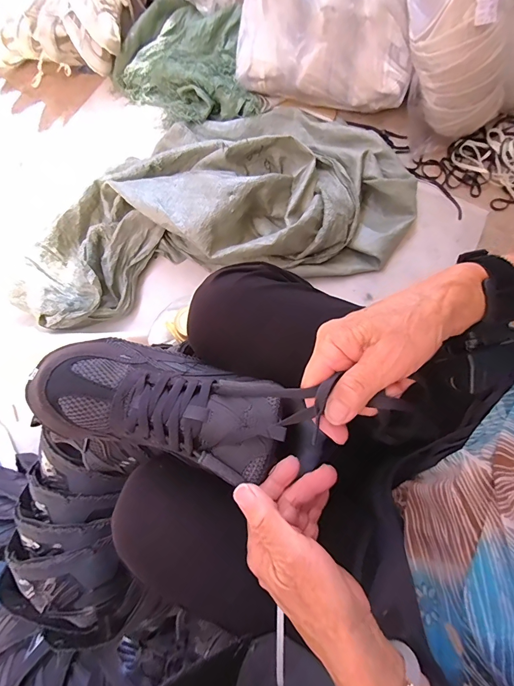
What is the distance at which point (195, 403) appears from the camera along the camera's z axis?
0.940 ft

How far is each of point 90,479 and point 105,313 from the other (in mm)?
424

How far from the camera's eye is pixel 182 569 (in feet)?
0.97

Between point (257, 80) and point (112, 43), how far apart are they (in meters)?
0.37

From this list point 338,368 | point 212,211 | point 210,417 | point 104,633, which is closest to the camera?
point 338,368

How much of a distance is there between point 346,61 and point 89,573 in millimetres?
1088

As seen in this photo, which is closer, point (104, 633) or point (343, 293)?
point (104, 633)

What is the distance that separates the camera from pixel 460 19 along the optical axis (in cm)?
69.0

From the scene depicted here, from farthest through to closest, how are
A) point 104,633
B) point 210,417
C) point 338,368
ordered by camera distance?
point 104,633
point 210,417
point 338,368

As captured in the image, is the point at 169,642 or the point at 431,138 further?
the point at 431,138

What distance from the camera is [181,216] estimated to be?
0.68 meters

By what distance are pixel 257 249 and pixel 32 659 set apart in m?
0.72

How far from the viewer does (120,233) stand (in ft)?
2.42

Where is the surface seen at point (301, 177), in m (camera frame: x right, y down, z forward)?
(0.093, -0.350, 0.754)

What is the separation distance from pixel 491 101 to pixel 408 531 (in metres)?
0.92

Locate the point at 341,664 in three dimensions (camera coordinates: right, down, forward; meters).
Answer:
(0.048, 0.183, 0.211)

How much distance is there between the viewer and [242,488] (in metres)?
0.26

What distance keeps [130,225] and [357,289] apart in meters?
0.50

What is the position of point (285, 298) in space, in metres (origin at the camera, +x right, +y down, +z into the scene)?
(0.027, -0.044, 0.353)

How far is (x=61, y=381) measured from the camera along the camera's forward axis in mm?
282

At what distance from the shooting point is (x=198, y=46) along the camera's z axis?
93.1 centimetres

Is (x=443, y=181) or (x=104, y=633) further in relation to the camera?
(x=443, y=181)

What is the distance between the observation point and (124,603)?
0.41 meters
